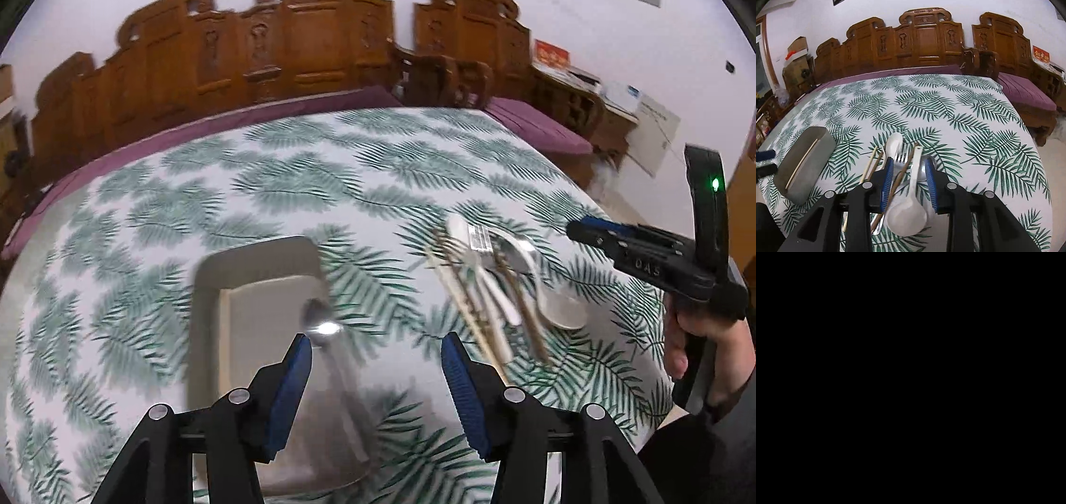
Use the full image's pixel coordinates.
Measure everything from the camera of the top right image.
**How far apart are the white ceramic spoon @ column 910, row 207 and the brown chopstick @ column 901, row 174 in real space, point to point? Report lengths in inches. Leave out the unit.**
2.8

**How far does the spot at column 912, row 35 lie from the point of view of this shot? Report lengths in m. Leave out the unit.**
1.044

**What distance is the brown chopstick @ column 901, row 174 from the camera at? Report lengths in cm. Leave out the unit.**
21.4

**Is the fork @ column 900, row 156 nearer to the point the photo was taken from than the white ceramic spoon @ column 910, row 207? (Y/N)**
N

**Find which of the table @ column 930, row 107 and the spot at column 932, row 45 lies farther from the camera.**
spot at column 932, row 45

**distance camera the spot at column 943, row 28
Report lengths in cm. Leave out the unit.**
93.7

